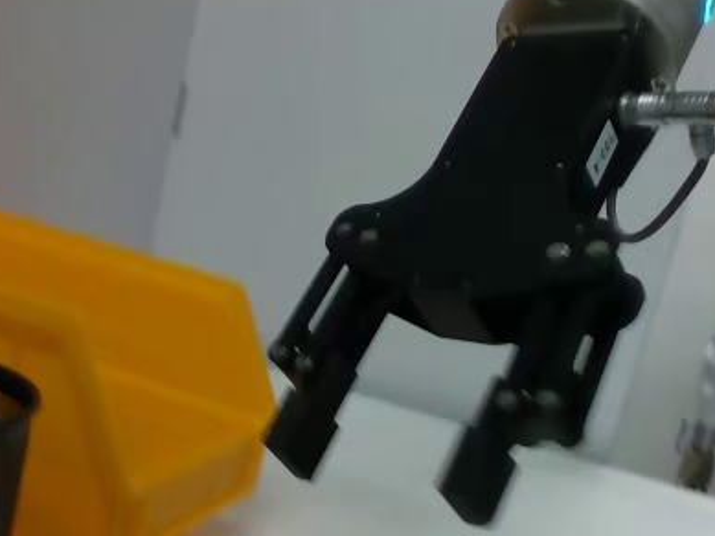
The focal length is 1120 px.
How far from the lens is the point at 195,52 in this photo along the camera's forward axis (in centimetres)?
89.2

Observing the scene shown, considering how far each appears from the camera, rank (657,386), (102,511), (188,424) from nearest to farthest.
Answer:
(102,511) → (188,424) → (657,386)

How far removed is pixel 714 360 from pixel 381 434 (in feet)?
5.837

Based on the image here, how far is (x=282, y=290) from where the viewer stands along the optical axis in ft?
2.924

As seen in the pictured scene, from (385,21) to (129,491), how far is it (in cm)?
52.9

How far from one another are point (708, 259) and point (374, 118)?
1.833 m

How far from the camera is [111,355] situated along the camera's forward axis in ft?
1.804

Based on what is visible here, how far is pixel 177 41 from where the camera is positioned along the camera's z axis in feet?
2.855

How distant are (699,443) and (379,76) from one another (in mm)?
1835

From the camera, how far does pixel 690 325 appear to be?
2538 mm

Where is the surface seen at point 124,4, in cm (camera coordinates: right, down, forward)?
(-15.9, -17.9, 78.0)

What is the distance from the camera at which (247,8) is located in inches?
34.60

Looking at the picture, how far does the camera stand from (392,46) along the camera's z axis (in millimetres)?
852

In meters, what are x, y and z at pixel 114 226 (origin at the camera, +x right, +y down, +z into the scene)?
(-0.184, -0.031, 0.853)

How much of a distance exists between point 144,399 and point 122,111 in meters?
0.334

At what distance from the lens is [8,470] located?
333mm

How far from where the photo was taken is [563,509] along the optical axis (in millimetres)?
698

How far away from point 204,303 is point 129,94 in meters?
0.334

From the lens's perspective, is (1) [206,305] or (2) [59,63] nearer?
(1) [206,305]

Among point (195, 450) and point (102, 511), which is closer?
point (102, 511)

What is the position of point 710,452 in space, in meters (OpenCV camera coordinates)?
(0.772, 0.405, 2.442)

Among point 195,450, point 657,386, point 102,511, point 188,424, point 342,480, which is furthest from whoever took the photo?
point 657,386

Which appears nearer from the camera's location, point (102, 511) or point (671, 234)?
point (102, 511)
